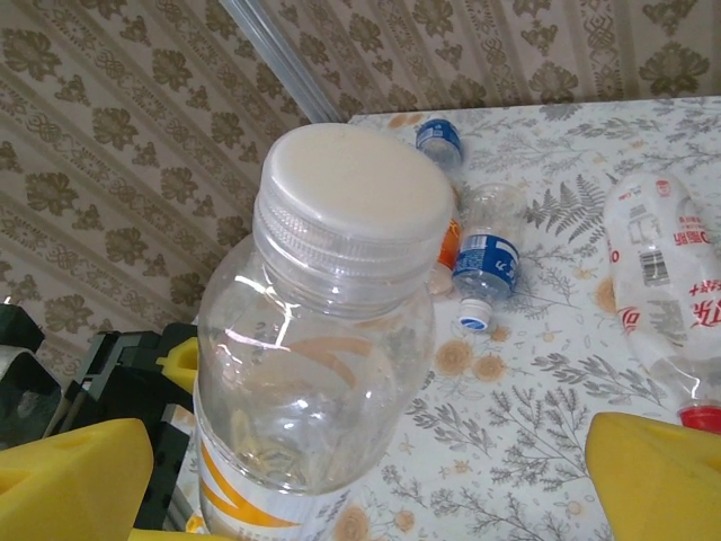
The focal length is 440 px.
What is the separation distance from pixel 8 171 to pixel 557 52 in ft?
2.55

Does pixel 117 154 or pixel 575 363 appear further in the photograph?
pixel 117 154

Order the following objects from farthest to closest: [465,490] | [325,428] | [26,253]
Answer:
[26,253] > [465,490] > [325,428]

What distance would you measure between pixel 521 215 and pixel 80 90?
669mm

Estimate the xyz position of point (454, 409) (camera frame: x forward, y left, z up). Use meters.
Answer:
(0.431, -0.089, -0.137)

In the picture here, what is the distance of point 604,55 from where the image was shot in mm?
535

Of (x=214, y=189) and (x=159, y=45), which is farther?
(x=214, y=189)

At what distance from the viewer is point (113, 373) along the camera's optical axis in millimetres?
194

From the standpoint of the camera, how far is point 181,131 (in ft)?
2.55

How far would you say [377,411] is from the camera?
0.11 metres

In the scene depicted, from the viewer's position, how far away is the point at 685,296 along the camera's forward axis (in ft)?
1.17

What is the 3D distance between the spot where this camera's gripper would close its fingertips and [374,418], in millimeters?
15

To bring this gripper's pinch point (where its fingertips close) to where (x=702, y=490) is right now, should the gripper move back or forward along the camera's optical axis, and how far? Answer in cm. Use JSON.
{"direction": "back", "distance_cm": 3.0}

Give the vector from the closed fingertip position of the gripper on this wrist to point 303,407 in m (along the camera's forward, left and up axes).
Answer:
(0.014, 0.016, 0.002)

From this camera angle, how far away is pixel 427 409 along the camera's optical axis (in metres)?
0.45

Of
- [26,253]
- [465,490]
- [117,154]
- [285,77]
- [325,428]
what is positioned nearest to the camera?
[325,428]

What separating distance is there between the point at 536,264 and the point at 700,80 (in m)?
0.29

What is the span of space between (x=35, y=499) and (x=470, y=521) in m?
0.38

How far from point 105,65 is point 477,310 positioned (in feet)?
2.21

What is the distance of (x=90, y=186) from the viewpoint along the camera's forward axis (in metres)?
0.70

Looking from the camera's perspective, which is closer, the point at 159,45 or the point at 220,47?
the point at 159,45

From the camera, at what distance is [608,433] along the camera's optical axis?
3.39 inches

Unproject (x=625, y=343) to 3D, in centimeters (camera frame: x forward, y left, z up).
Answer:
(38.2, -23.0, -6.4)

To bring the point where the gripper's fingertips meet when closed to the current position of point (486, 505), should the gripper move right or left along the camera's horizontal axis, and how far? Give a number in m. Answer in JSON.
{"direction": "right", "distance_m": 0.102}

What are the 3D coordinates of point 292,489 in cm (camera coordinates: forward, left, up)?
(12.3, 2.0, -6.2)

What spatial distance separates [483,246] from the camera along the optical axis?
1.480 ft

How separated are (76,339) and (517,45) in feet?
2.67
